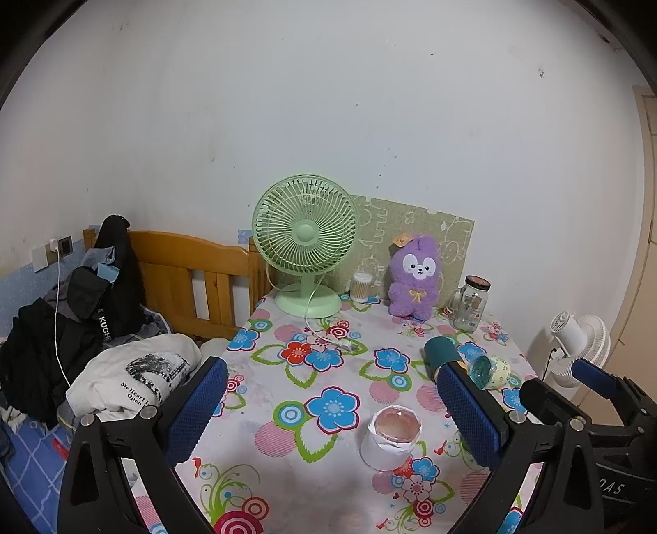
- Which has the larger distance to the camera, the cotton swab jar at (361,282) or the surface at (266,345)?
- the cotton swab jar at (361,282)
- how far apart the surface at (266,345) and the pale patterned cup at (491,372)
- about 43.4 cm
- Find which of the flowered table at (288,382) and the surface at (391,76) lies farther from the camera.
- the surface at (391,76)
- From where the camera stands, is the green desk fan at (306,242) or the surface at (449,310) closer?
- the green desk fan at (306,242)
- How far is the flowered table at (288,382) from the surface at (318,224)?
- about 29.5 cm
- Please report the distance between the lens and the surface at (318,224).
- about 47.6 cm
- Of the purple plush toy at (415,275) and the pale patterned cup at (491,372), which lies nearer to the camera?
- the pale patterned cup
